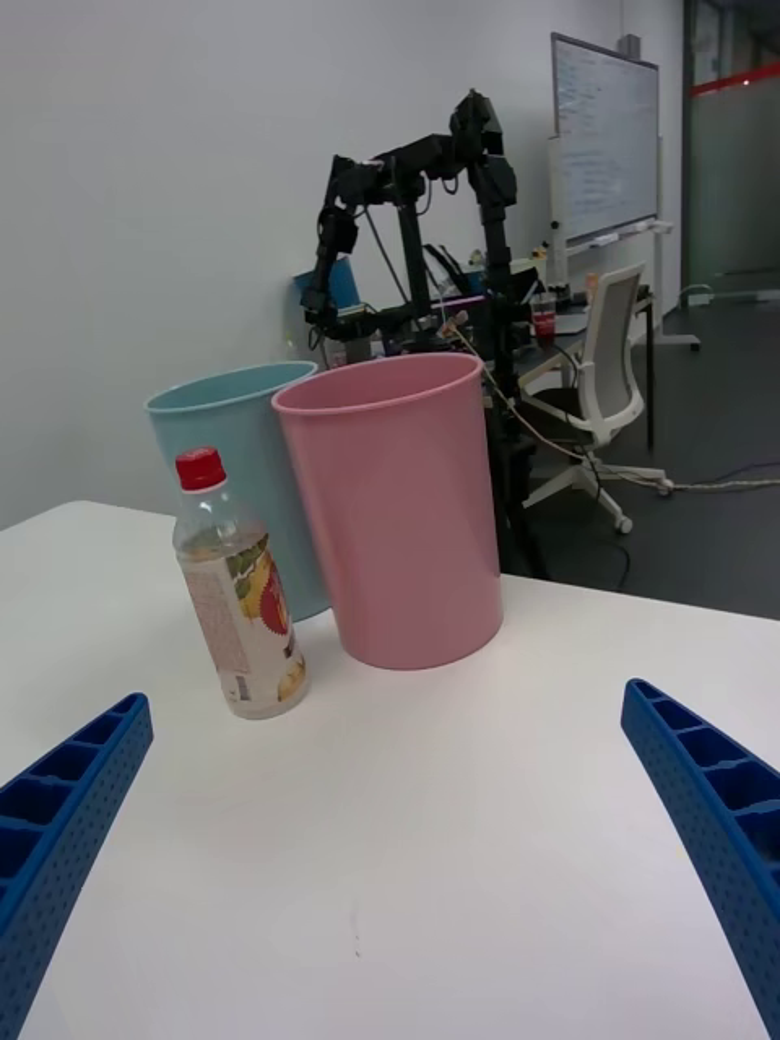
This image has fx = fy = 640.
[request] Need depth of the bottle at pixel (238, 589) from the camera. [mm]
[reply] I'd say 450 mm.
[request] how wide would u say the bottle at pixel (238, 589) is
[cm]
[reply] Maybe 6.4 cm.
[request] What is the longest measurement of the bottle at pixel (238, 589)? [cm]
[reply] around 21.1 cm
